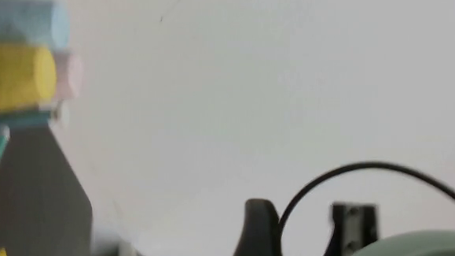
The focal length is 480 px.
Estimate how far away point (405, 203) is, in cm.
108.8
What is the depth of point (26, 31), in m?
0.583
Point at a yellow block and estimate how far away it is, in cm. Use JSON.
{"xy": [7, 76], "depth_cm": 52.4}
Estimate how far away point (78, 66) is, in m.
0.644
